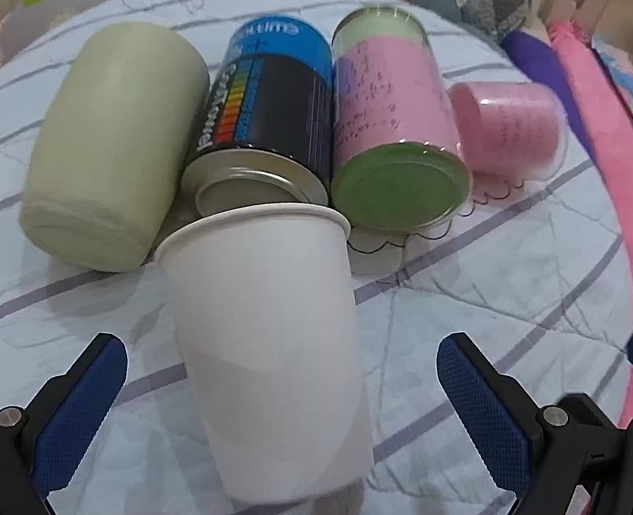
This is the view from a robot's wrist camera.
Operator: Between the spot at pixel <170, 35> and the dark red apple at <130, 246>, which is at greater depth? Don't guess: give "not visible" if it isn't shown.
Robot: not visible
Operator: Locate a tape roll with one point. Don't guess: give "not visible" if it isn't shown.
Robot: not visible
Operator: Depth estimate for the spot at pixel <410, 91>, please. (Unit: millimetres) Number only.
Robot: 157
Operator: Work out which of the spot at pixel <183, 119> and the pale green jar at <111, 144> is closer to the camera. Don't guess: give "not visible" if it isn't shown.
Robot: pale green jar at <111, 144>
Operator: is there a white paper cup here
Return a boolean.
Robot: true
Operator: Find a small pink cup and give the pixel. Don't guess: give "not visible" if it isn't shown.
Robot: <507, 126>
